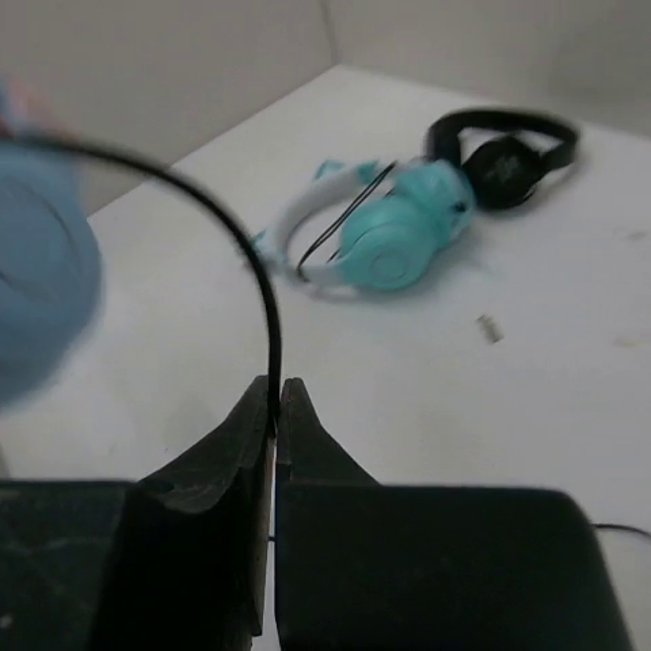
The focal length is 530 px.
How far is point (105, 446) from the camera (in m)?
0.462
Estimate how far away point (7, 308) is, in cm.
14.5
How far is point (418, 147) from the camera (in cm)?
65.1
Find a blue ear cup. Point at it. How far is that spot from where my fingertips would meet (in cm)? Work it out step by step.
Where the fingertips would meet: pixel (278, 390), depth ≈ 14.9 cm
Blue ear cup: pixel (393, 233), depth ≈ 45.0 cm
Ahead = object depth - fingertip depth = 45.0 - 14.9 = 30.1 cm
Right of the fingertips ≈ 8.6 cm
Down from the fingertips ≈ -9.3 cm
Total distance = sqrt(ahead^2 + right^2 + down^2) = sqrt(30.1^2 + 8.6^2 + (-9.3)^2) = 32.7 cm
